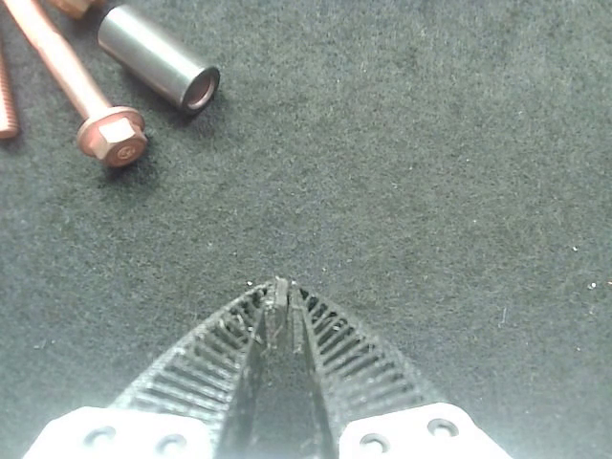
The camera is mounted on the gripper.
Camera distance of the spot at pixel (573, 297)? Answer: 13.8 centimeters.
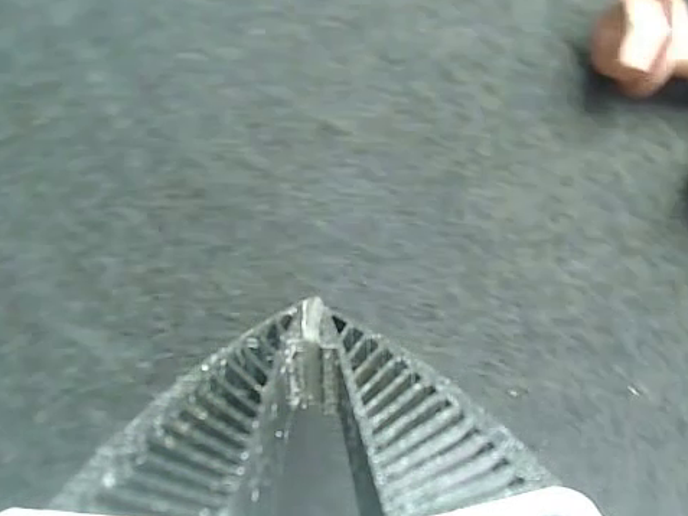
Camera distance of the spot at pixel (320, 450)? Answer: 14.9 centimeters.
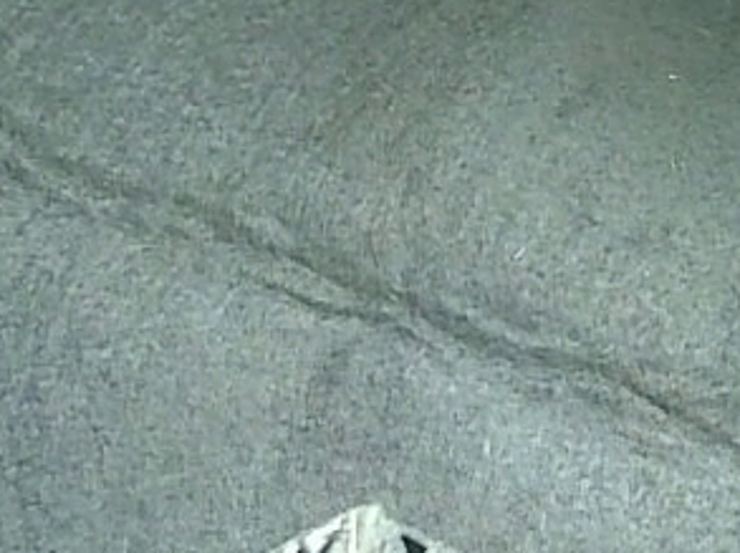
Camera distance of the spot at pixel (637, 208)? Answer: 25.9 centimeters.
